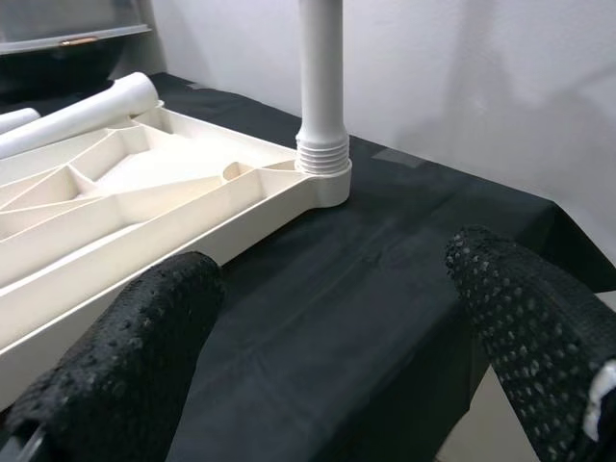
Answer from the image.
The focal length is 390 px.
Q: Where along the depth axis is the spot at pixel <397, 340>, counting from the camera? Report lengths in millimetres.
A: 231 mm.
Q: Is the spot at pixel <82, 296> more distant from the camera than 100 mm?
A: Yes.
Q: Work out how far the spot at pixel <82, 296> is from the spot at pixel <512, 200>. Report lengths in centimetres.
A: 36.0 cm.
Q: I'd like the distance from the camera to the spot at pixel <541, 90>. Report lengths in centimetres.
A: 35.9 cm.
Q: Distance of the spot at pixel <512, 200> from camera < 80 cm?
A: Yes.
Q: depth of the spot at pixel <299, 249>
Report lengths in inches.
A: 11.9 in.
